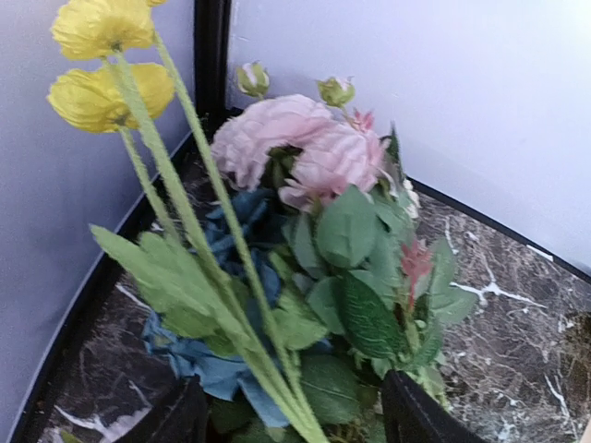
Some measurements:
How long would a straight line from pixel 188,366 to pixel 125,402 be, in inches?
Around 3.9 inches
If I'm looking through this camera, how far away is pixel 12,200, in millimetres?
Around 156 millimetres
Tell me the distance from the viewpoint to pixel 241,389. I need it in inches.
Around 6.2 inches
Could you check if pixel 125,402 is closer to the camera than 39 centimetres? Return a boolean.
True
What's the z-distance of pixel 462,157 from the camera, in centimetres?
Around 32.4 centimetres
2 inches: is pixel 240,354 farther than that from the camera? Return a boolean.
True
